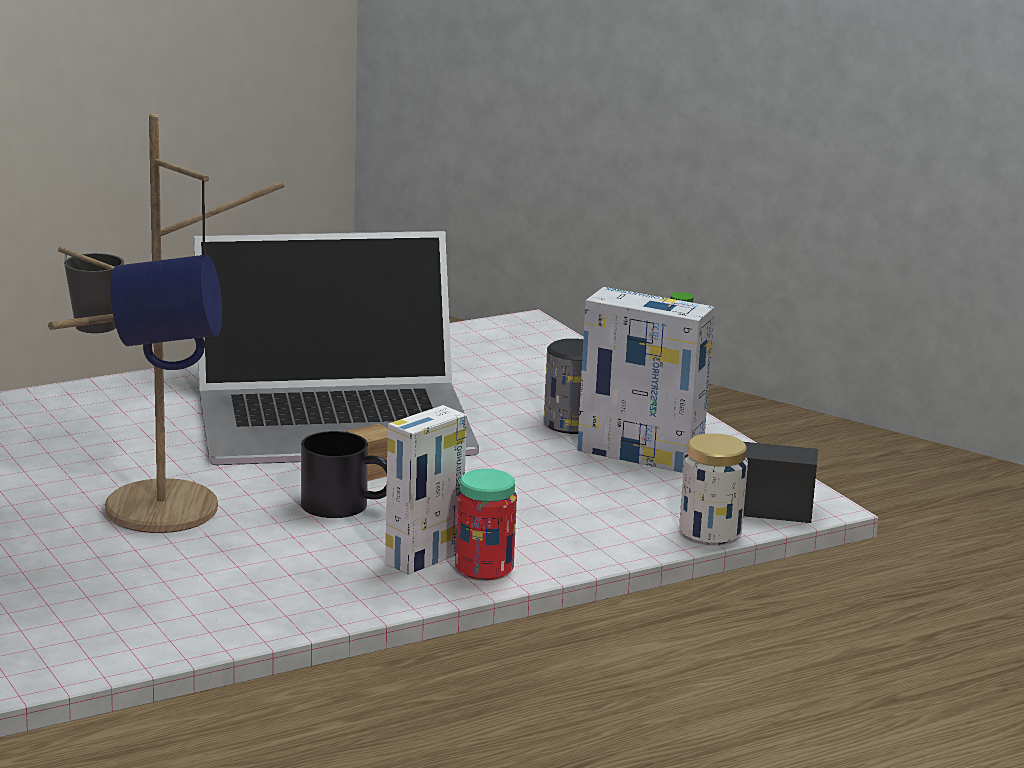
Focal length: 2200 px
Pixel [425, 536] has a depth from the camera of 2.50m.
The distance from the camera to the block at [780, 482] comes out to 2.66m.
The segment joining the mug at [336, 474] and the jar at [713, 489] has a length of 0.45m.
